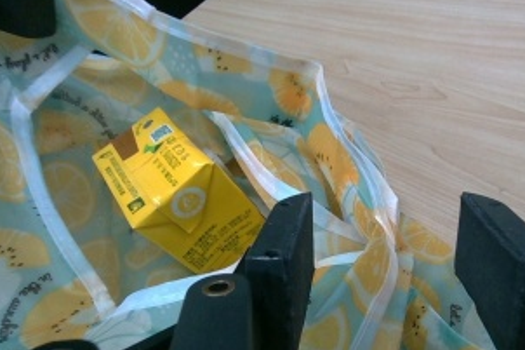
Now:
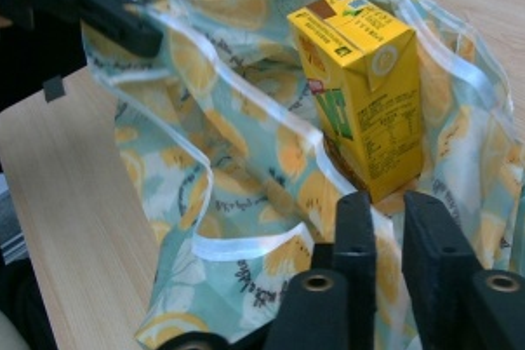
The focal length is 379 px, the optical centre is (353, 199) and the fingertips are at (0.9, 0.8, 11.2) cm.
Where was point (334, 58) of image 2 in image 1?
[127, 216]
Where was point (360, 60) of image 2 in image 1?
[154, 213]
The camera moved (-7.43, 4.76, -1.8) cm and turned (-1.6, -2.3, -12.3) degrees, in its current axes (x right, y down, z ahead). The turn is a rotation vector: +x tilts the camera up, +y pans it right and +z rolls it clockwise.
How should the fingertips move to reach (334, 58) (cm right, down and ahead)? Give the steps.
Match in image 1: (127, 216)
Lens distortion: small
Corrected for the turn = (127, 216) rotated by (1.6, 2.3, 12.3) degrees = (149, 159)
Shift in x = 149 - 334 = -185 px
Pixels from centre = 149 - 353 = -204 px
Depth = (focal length · move right - pixels from centre · move ahead) / shift = (379 · (-7.43) - (-204) · (-1.8)) / (-185) = (-2815.97 - 367.2) / (-185) = -3183.17 / (-185) = 17.2 cm
Right of the camera = (x - centre x) · depth / focal length = (334 - 353) · 17.2 / 379 = -0.9 cm
Down from the camera = (y - centre y) · depth / focal length = (58 - 199) · 17.2 / 379 = -6.4 cm
Offset = (right, down, depth) - fingertips = (-0.9, -6.4, 17.2) - (0.9, 0.8, 11.2) = (-1.8, -7.2, 6.0) cm
Between the fingers? no
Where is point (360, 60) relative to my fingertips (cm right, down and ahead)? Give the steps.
Match in image 1: (154, 213)
Lens distortion: small
Corrected for the turn = (154, 213) rotated by (1.6, 2.3, 12.3) degrees = (175, 162)
Shift in x = 175 - 360 = -185 px
Pixels from centre = 175 - 353 = -178 px
Depth = (focal length · move right - pixels from centre · move ahead) / shift = (379 · (-7.43) - (-178) · (-1.8)) / (-185) = (-2815.97 - 320.4) / (-185) = -3136.37 / (-185) = 17.0 cm
Right of the camera = (x - centre x) · depth / focal length = (360 - 353) · 17.0 / 379 = 0.3 cm
Down from the camera = (y - centre y) · depth / focal length = (60 - 199) · 17.0 / 379 = -6.2 cm
Offset = (right, down, depth) - fingertips = (0.3, -6.2, 17.0) - (0.9, 0.8, 11.2) = (-0.6, -7.0, 5.8) cm
Between the fingers? no
